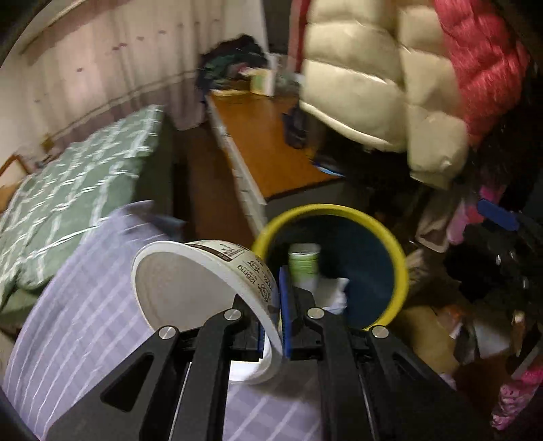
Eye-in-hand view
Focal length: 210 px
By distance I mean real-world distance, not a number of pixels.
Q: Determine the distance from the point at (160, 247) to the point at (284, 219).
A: The distance is about 26.5 centimeters.
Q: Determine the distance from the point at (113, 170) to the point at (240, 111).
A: The distance is about 78.0 centimeters.
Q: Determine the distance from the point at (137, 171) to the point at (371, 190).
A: The distance is about 89.4 centimeters.
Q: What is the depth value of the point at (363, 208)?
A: Its depth is about 69.1 centimeters.
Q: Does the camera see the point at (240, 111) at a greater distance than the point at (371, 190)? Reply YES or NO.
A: YES
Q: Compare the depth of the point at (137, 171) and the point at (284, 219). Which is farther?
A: The point at (137, 171) lies farther out.
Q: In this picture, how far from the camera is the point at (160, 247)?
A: The depth is 9.1 centimeters.
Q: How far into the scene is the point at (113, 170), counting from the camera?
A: That's 72.5 centimeters.
